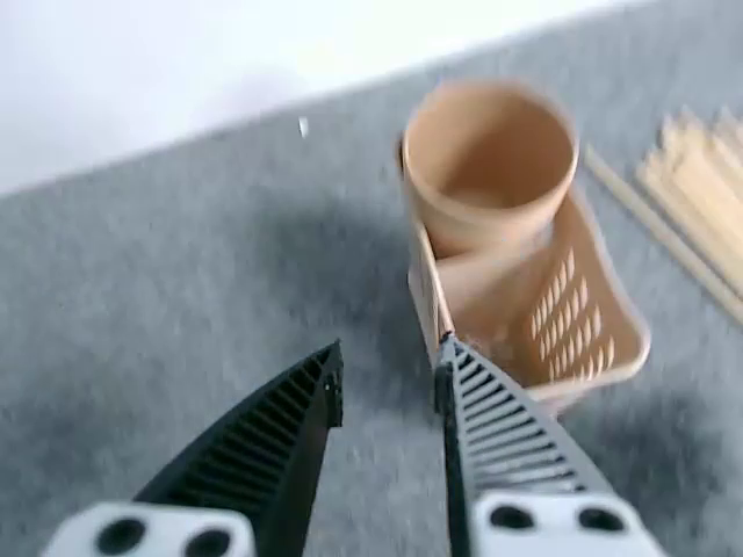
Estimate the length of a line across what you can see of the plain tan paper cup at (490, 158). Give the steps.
Real size ≈ 8.1 cm
Opposite edges: (478, 82), (504, 246)
Size in the image = √((504 − 478)² + (246 − 82)²) = 166 px
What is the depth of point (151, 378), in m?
0.388
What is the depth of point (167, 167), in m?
0.495
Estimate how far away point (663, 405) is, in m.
0.342
